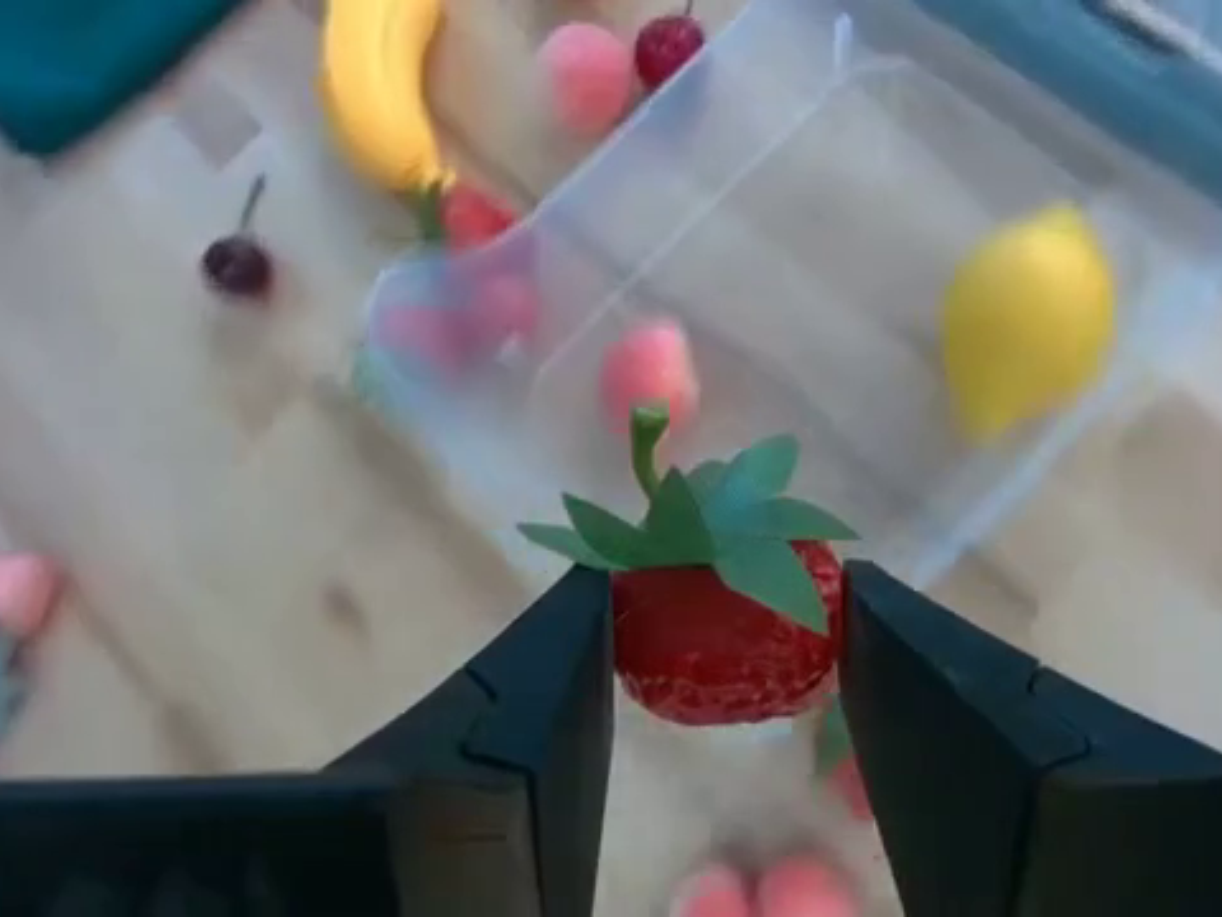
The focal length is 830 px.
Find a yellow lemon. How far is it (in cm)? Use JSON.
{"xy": [1029, 296], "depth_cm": 20.5}
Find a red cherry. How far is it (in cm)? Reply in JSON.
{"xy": [655, 49], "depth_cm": 26.6}
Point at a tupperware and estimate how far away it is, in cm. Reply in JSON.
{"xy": [877, 126], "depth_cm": 26.3}
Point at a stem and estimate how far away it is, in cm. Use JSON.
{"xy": [258, 182], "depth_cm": 30.9}
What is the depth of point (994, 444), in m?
0.237
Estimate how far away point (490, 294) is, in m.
0.242
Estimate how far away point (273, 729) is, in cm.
26.2
